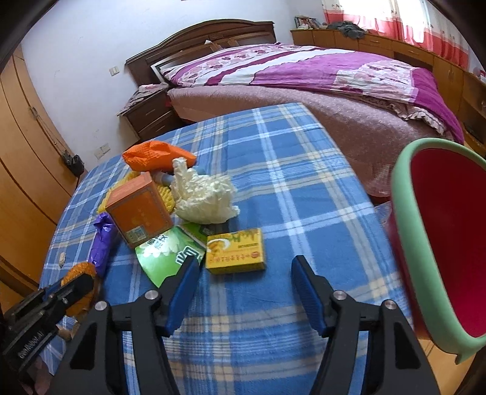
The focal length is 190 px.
Since the small yellow box at (x=237, y=251) won't move, the orange carton at (x=135, y=206) must go to the right in the image to meet it.
To reach the horizontal middle of the picture, the green packet must slide right.
